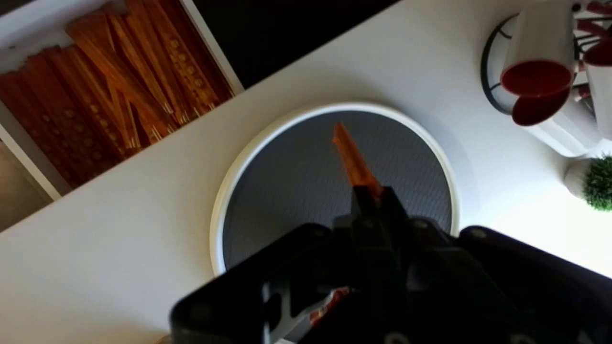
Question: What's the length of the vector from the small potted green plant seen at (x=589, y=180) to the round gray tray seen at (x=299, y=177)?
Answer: approx 23.0 inches

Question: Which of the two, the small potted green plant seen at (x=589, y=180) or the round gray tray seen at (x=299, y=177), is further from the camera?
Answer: The small potted green plant is deeper.

